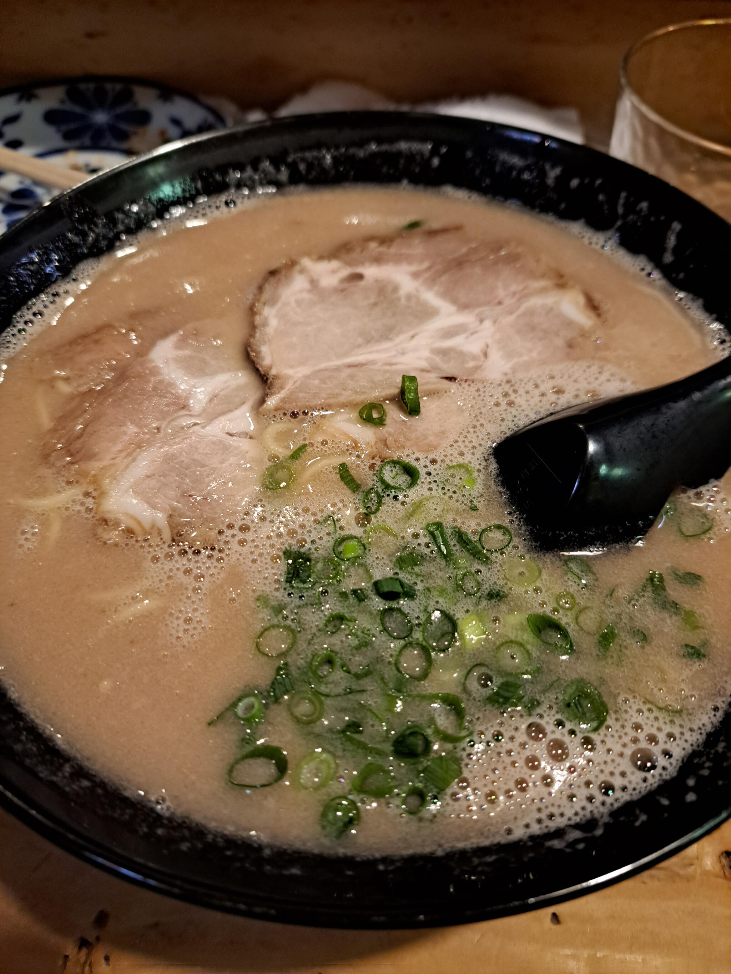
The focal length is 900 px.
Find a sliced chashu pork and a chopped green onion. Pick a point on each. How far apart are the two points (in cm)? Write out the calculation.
Sliced chashu pork: at (412, 319), depth ≈ 24.5 cm
Chopped green onion: at (258, 768), depth ≈ 18.6 cm
Gap across the image ≈ 11.0 cm
Depth gap = 24.5 − 18.6 = 5.9 cm
Total distance = √(gap across the image² + depth gap²) = √(11.0² + 5.9²) = 12.5 cm
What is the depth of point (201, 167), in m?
0.262
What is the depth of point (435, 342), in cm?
24.0
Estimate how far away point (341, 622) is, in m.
0.199
